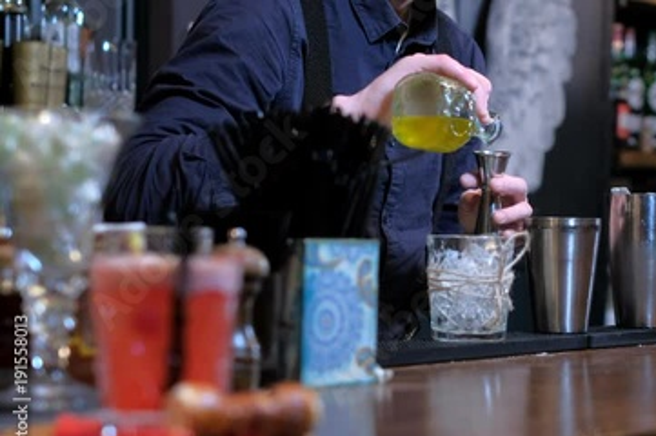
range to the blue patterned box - 1.74 meters
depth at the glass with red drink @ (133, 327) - 1.48 meters
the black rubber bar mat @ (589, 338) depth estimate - 2.21 meters
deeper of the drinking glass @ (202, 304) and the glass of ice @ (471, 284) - the glass of ice
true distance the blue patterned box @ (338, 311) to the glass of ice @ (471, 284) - 0.35 meters
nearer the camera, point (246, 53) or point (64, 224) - point (64, 224)
